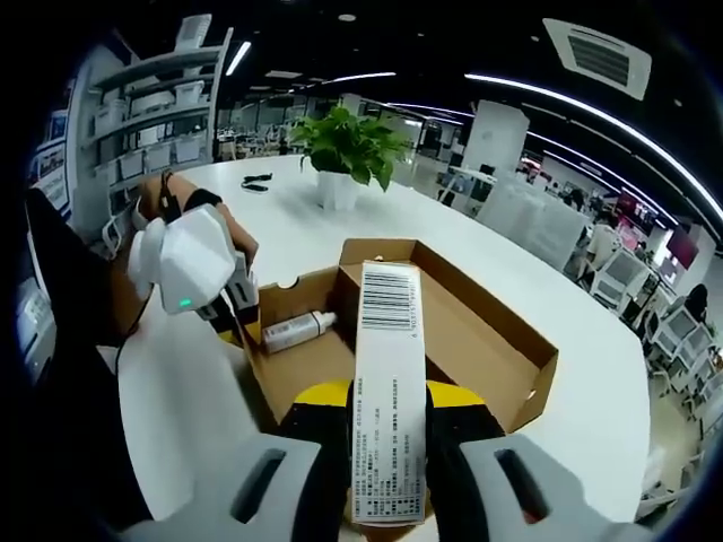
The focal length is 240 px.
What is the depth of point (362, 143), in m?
0.602
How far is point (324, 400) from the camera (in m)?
0.086
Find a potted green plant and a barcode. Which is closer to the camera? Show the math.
Potted green plant: at (353, 151), depth: about 61.1 cm
Barcode: at (388, 290), depth: about 10.3 cm
Comparison: 10.3 < 61.1
Closer to the camera: barcode
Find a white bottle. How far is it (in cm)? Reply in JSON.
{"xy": [287, 333], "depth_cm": 29.0}
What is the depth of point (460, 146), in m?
4.918
